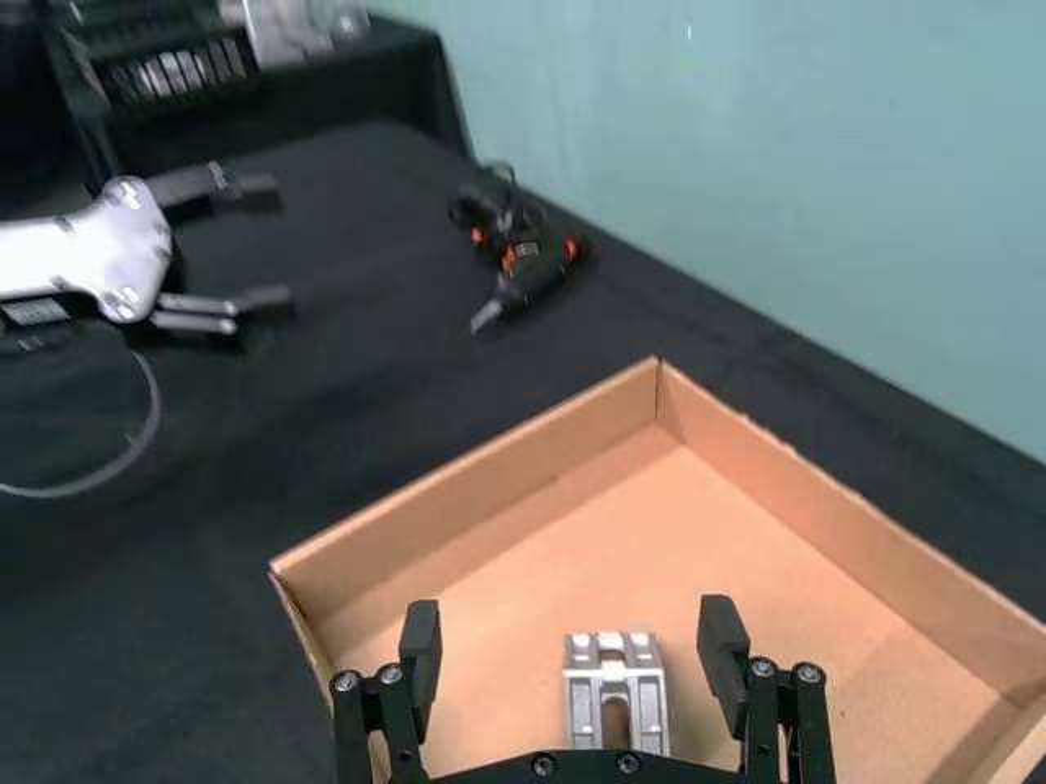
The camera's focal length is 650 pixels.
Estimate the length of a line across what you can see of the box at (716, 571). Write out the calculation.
Actual span ≈ 25.5 cm
Edges: (272, 564), (969, 575)
Span in pixels = √((969 - 272)² + (575 - 564)²) = 697 px
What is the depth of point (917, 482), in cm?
30.3
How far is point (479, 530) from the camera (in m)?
0.301
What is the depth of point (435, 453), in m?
0.344
